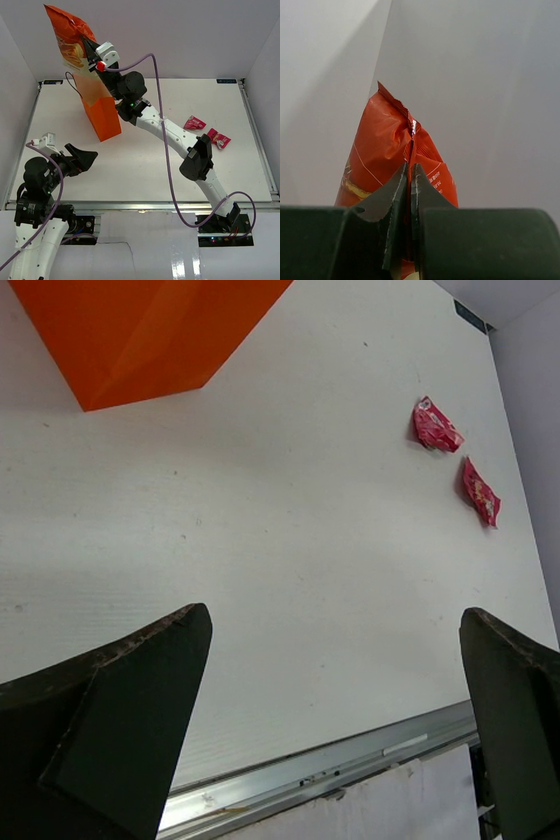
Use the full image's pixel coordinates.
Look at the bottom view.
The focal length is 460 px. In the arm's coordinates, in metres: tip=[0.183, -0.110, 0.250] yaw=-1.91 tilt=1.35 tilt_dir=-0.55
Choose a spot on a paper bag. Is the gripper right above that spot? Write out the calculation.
Paper bag: pixel (137, 333)
Spot straight below the gripper: (102, 680)
Offset right in the picture: about -0.050 m (as if seen from straight overhead; perspective puts the point's pixel right of the landing spot)
Offset up in the picture: about 0.192 m
Picture right, in the arm's axes = (cos(yaw), sin(yaw)) = (cos(-1.91), sin(-1.91)) = (-0.333, -0.943)
Picture up, in the arm's axes = (-sin(yaw), cos(yaw)) = (0.943, -0.333)
Move = offset right * picture right + offset up * picture up = -0.050 * (-0.333, -0.943) + 0.192 * (0.943, -0.333) = (0.198, -0.017) m
Target = tip + move = (0.183, -0.110) + (0.198, -0.017) = (0.381, -0.127) m
Length of the move = sqrt(0.198^2 + (-0.017)^2) = 0.199 m
Lined up (within 0.02 m)? 0.199 >= 0.02, so no
